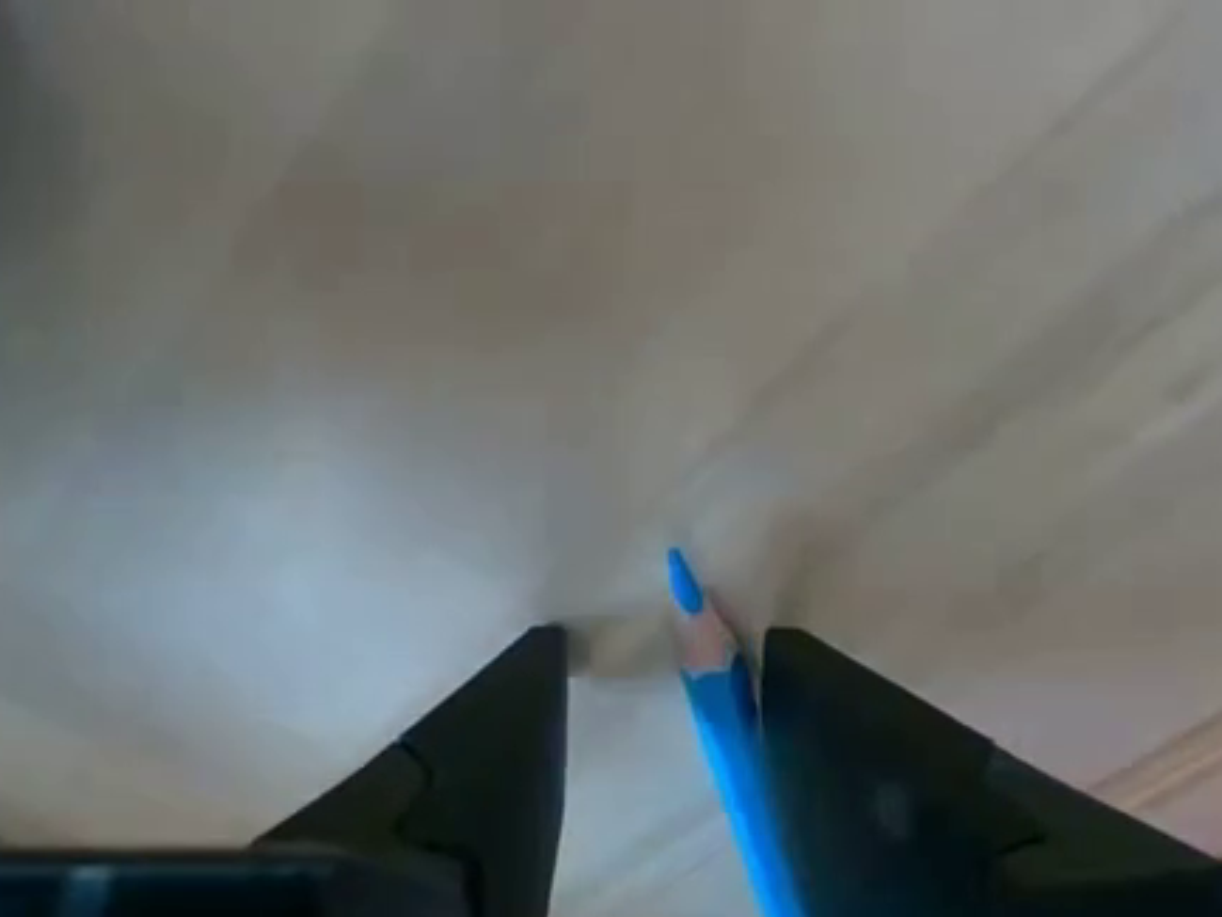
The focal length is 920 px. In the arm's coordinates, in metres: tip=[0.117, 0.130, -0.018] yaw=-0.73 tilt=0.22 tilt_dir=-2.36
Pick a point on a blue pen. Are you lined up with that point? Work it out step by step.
Blue pen: at (718, 681)
Spot straight below the gripper: (680, 674)
Offset right in the image: about 0.004 m
Offset up in the image: about 0.000 m
Image right, in the arm's axes = (cos(yaw), sin(yaw)) = (cos(-0.73), sin(-0.73)) = (0.745, -0.667)
Image up, in the arm's axes = (-sin(yaw), cos(yaw)) = (0.667, 0.745)
Move = offset right * image right + offset up * image up = 0.004 * (0.745, -0.667) + 0.000 * (0.667, 0.745) = (0.003, -0.003) m
Target = tip + move = (0.117, 0.130) + (0.003, -0.003) = (0.120, 0.127) m
Distance to move = sqrt(0.003^2 + (-0.003)^2) = 0.004 m
Lined up (within 0.02 m)? 0.004 < 0.02, so yes
